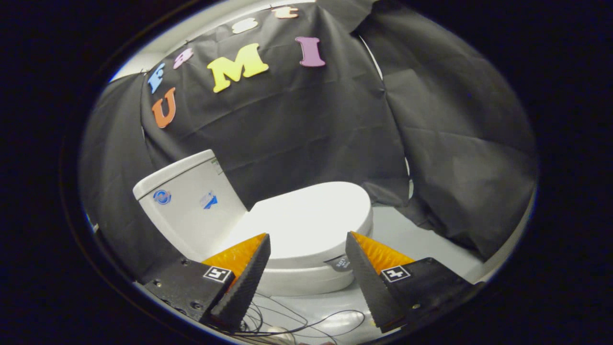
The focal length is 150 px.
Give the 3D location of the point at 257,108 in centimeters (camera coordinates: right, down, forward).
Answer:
(-31.8, -45.9, 80.5)

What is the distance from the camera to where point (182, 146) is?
84.6cm

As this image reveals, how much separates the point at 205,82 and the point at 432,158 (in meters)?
1.424

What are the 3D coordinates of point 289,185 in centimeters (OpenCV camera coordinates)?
(-14.8, 8.6, 106.3)

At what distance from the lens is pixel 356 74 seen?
0.668 metres

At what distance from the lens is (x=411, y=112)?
53.8 centimetres

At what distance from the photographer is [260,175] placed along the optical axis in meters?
1.021

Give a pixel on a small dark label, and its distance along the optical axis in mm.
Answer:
(341, 262), 248 mm

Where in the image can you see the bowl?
(306, 282)

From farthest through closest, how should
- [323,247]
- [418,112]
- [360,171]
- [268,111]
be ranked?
[360,171]
[268,111]
[418,112]
[323,247]

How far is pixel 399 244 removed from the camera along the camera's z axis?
1.895ft

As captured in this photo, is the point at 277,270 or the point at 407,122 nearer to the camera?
the point at 277,270

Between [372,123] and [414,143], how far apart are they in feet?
0.988

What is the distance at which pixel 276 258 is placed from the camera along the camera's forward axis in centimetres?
25.5

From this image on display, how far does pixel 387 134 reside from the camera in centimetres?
80.1

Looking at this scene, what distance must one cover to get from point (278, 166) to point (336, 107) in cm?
56.3

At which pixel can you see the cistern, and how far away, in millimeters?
[189,201], 342 millimeters

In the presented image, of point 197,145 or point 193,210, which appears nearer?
point 193,210

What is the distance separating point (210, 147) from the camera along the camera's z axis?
2.912 feet

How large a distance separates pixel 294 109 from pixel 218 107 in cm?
50.7
